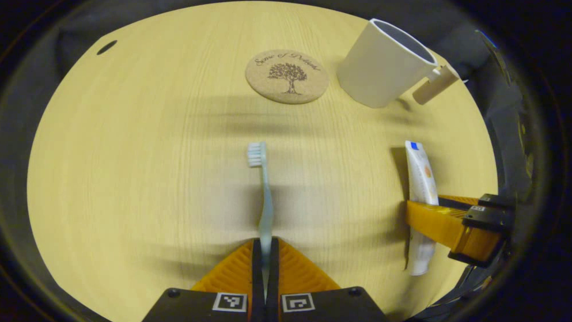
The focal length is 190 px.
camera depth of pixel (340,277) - 137 millimetres
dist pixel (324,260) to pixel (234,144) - 141 millimetres
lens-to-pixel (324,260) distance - 139 millimetres
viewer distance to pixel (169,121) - 145 millimetres
